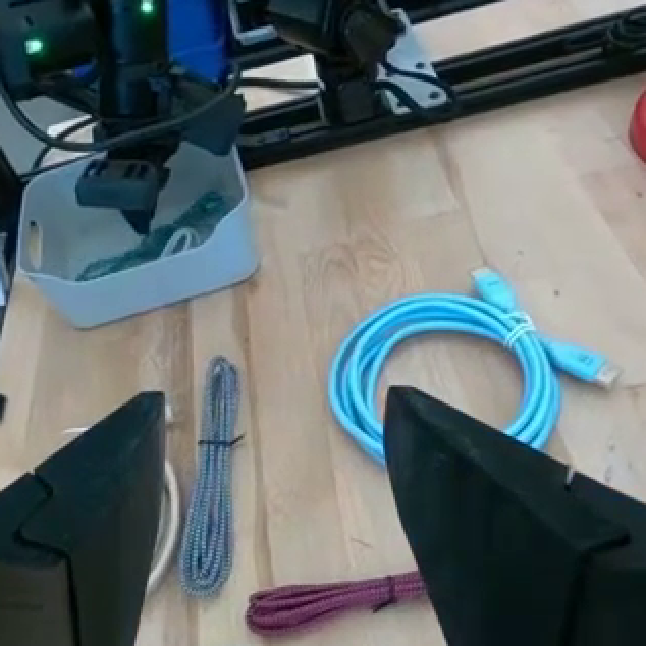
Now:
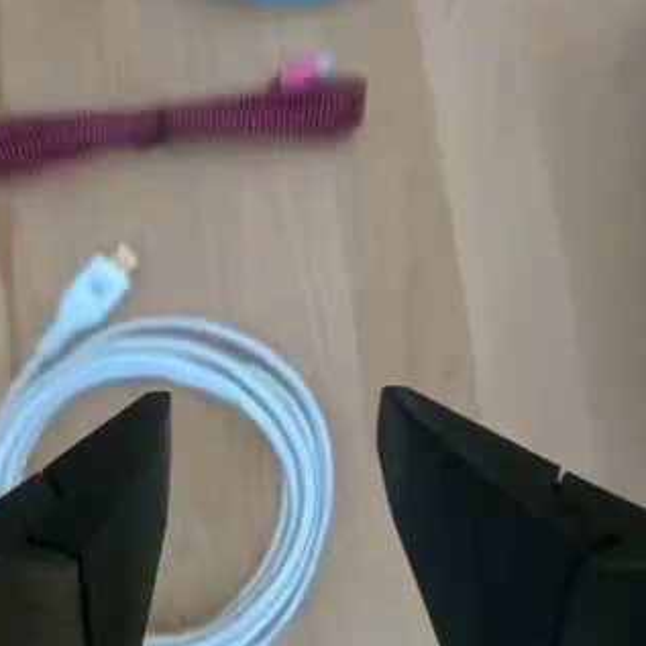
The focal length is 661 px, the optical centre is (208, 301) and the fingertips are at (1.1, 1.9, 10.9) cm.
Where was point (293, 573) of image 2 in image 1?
out of view
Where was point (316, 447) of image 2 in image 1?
out of view
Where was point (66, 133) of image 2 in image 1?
[318, 602]
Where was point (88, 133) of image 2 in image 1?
[336, 601]
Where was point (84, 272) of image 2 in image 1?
out of view
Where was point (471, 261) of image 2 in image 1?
out of view
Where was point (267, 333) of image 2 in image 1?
out of view
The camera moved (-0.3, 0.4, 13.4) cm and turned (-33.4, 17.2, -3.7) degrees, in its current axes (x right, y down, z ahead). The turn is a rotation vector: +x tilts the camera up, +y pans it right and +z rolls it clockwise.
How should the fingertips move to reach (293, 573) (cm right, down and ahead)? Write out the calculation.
Match in image 1: out of view, so can't triangulate
Depth ≈ 25.1 cm
Right of the camera = (x − centre x) × depth ÷ focal length = (293 − 208) × 25.1 ÷ 661 = 3.2 cm
Down from the camera = (y − centre y) × depth ÷ focal length = (573 − 301) × 25.1 ÷ 661 = 10.3 cm
From the fingertips = (right, down, depth) − fingertips = (3.2, 10.3, 25.1) − (1.1, 1.9, 10.9) = (2.1, 8.4, 14.2) cm
Between the fingers? no
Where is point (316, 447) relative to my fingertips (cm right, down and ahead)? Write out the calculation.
Match in image 1: out of view, so can't triangulate
Depth ≈ 26.0 cm
Right of the camera = (x − centre x) × depth ÷ focal length = (316 − 208) × 26.0 ÷ 661 = 4.2 cm
Down from the camera = (y − centre y) × depth ÷ focal length = (447 − 301) × 26.0 ÷ 661 = 5.7 cm
From the fingertips = (right, down, depth) − fingertips = (4.2, 5.7, 26.0) − (1.1, 1.9, 10.9) = (3.1, 3.8, 15.1) cm
Between the fingers? no
